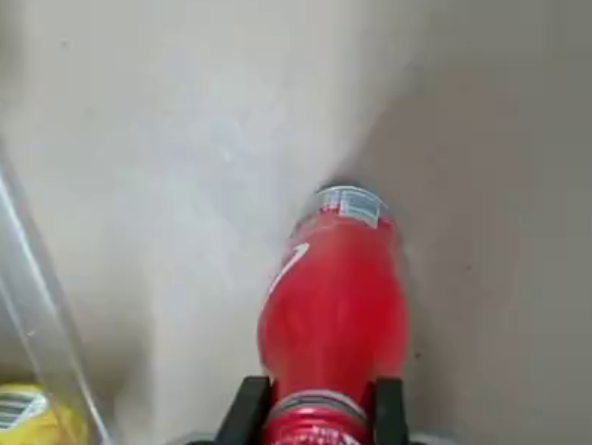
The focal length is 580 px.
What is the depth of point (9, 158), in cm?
31.2
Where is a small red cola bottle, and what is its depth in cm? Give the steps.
Location: (333, 325)
Edge pixels: (264, 364), (400, 367)
Span in pixels = √((400 - 264)² + (367 - 364)²) = 136 px
True span ≈ 4.1 cm
Depth = focal length × true span / span in pixels = 580 × 4.1 / 136 = 17.5 cm
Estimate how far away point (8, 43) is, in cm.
29.4
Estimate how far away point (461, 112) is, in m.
0.29
